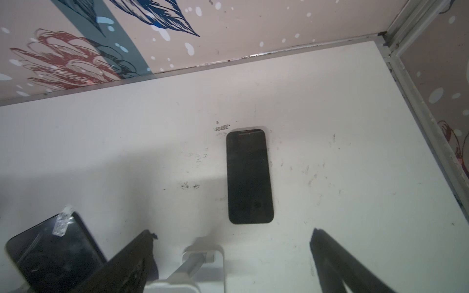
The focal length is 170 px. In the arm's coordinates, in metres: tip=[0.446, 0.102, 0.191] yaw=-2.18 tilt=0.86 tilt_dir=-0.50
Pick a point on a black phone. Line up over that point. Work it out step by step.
Black phone: at (250, 177)
Spot straight below the gripper: (245, 224)
Gap right in the picture ≈ 0.010 m
Gap up in the picture ≈ 0.066 m
Picture right, in the arm's axes = (cos(yaw), sin(yaw)) = (cos(-2.18), sin(-2.18)) = (-0.572, -0.820)
Picture up, in the arm's axes = (-sin(yaw), cos(yaw)) = (0.820, -0.572)
Move = gap right × picture right + gap up × picture up = 0.010 × (-0.572, -0.820) + 0.066 × (0.820, -0.572) = (0.048, -0.046) m
Goal = tip + move = (0.446, 0.102) + (0.048, -0.046) = (0.494, 0.056) m
Length of the move = √(0.048² + (-0.046)²) = 0.066 m
Lined up before moving (within 0.02 m)? 0.066 ≥ 0.02, so no
